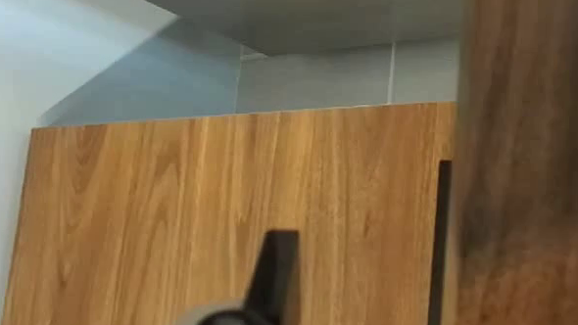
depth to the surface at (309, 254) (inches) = 23.1
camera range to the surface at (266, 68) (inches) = 44.9
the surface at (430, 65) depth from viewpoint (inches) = 37.8
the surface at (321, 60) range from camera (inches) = 42.4
